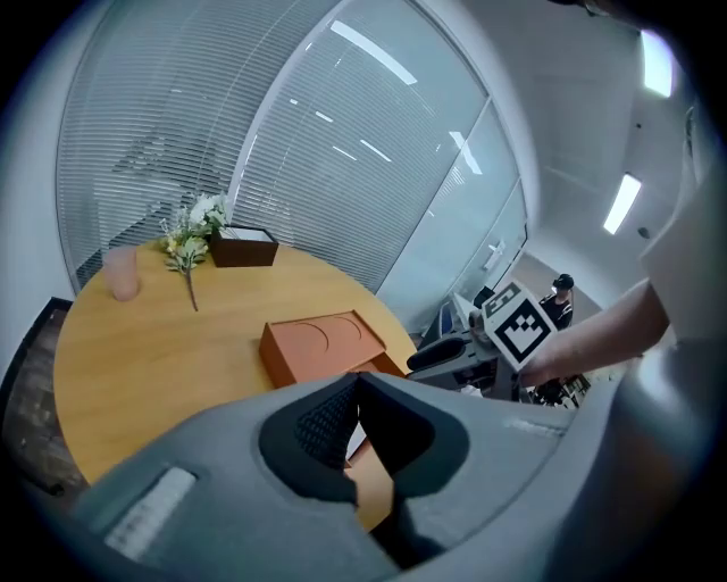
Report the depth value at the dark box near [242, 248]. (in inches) 18.4 in.
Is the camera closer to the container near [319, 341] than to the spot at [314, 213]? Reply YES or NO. YES.
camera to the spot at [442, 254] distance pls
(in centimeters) 151.1 cm.
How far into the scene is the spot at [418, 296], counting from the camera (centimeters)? 176.0 cm.
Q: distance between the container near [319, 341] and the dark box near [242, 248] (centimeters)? 39.7 cm.
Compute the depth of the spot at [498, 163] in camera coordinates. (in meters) 1.128 m.
